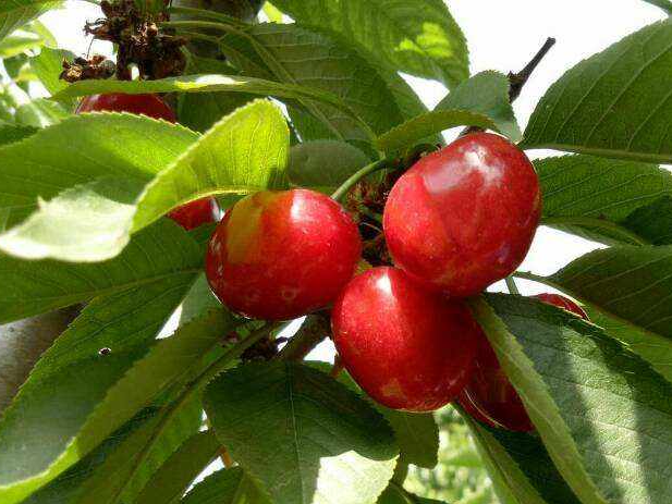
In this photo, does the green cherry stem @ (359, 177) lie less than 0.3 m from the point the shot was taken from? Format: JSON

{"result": true}

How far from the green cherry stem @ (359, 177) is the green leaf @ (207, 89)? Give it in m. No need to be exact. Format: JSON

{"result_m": 0.03}

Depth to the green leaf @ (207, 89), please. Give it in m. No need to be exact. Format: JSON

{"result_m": 0.22}

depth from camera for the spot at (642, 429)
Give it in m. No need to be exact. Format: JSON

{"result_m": 0.20}

